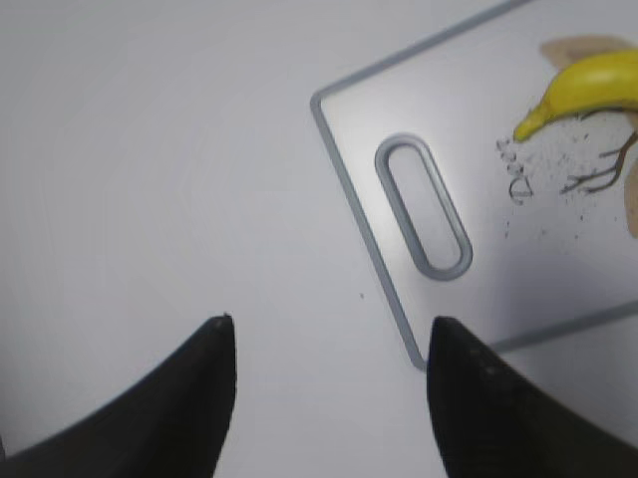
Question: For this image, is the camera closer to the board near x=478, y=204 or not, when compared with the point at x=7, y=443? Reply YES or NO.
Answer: YES.

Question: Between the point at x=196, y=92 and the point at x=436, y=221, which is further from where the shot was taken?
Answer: The point at x=196, y=92.

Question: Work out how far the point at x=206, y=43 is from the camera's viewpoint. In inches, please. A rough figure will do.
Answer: Around 16 inches.

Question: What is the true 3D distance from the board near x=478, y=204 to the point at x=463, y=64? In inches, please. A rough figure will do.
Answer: Around 4 inches.

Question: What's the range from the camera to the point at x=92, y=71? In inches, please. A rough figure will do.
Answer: Around 17 inches.

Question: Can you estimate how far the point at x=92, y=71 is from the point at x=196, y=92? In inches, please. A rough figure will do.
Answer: Around 4 inches.

